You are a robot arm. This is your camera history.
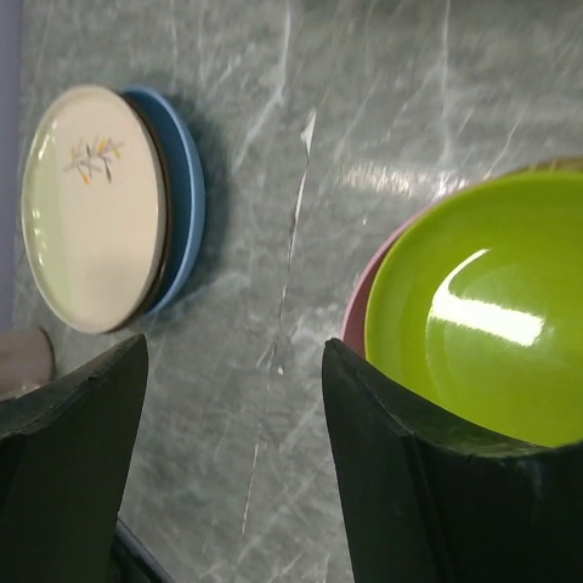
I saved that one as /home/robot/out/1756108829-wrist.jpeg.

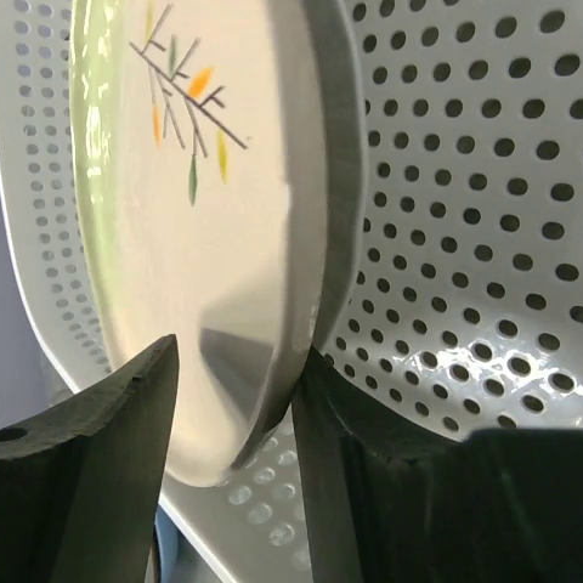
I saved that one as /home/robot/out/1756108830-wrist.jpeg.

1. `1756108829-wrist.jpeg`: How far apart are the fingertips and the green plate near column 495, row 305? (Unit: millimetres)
130 mm
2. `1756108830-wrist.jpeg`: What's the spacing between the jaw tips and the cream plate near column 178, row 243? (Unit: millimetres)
40 mm
